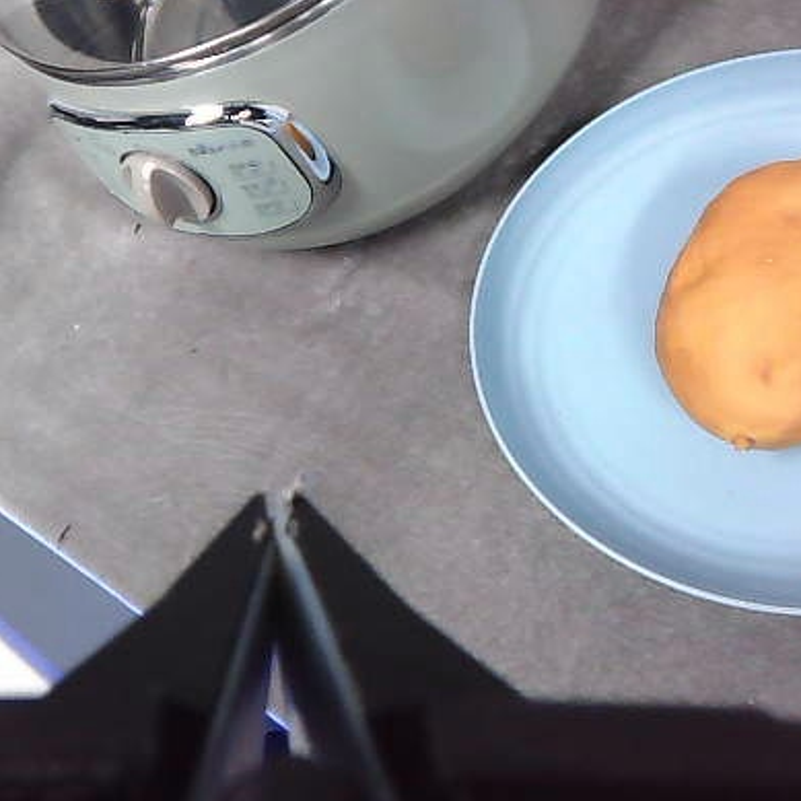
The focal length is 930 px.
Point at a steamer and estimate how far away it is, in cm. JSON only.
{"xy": [427, 77], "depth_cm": 32.6}
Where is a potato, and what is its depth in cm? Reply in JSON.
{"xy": [775, 303], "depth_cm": 26.8}
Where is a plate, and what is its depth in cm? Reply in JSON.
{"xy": [571, 365], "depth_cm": 34.2}
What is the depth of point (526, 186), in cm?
35.8
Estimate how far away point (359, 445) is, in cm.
37.4
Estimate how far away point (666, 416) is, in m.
0.321
